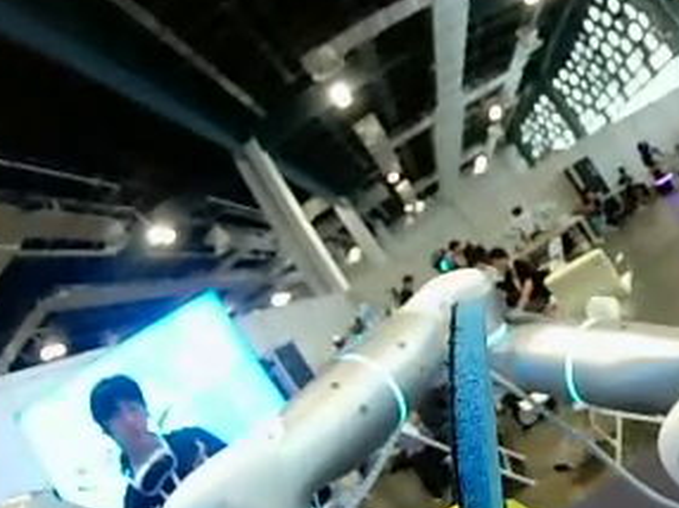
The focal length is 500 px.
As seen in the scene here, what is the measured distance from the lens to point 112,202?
6.397m

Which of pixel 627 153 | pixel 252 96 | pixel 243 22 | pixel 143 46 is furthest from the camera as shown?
pixel 627 153

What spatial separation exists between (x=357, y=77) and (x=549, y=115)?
3.399 m

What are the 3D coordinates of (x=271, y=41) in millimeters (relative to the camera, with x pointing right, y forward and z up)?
(-965, 5751, 2573)

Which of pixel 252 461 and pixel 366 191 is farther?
pixel 366 191

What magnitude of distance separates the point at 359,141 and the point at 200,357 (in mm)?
6586

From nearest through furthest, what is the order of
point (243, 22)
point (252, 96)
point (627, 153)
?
point (243, 22)
point (252, 96)
point (627, 153)

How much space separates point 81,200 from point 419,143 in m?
5.341

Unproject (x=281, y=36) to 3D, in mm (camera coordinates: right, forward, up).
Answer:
(-853, 5733, 2627)

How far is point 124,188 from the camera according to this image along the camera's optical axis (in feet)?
20.646

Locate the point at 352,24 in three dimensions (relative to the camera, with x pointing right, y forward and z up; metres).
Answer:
(-0.004, 6.040, 2.950)

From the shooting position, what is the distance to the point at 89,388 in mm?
1781

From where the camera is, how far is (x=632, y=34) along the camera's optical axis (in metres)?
6.444

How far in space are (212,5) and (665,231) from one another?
19.577 ft

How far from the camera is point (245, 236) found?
7.719 meters

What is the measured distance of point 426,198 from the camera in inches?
323.54

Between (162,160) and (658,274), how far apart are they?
240.77 inches

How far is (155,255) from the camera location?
714.2cm

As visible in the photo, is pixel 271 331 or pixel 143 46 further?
pixel 271 331

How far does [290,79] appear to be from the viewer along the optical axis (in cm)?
655.2

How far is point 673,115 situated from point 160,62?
7252mm

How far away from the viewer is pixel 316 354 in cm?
596.1

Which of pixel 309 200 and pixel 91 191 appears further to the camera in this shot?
pixel 309 200
